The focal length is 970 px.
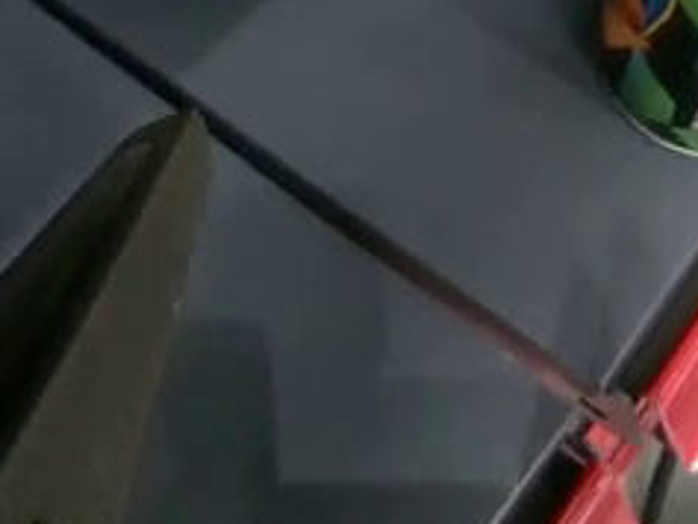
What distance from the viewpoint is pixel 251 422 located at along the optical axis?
9.28 inches

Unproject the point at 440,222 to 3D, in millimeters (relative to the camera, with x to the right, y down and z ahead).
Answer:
(23, -10, 249)

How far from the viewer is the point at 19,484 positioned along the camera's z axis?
3.30 inches

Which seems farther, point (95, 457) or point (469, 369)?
point (469, 369)

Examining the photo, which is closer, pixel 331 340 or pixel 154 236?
pixel 154 236

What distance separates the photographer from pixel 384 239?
250 millimetres

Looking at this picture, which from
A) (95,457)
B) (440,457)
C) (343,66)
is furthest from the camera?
(343,66)

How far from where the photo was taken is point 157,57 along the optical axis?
276mm

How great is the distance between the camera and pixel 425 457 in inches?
8.96

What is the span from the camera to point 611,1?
0.795 ft

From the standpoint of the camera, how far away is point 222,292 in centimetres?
24.9

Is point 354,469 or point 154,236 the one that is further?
point 354,469

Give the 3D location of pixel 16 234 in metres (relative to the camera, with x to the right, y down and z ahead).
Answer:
(-0.080, -0.007, 0.260)

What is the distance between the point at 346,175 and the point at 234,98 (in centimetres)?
3.8

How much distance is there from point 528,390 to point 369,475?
0.135 feet

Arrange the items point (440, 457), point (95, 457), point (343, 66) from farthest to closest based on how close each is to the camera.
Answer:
point (343, 66), point (440, 457), point (95, 457)

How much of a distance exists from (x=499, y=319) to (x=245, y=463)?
0.219 feet

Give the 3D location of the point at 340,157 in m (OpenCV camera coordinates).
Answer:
(-0.002, -0.027, 0.259)

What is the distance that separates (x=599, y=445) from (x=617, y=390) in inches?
0.57

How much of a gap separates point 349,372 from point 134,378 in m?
0.133

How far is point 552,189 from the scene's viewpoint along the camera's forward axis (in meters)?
0.247

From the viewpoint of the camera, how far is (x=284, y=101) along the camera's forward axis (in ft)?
0.876
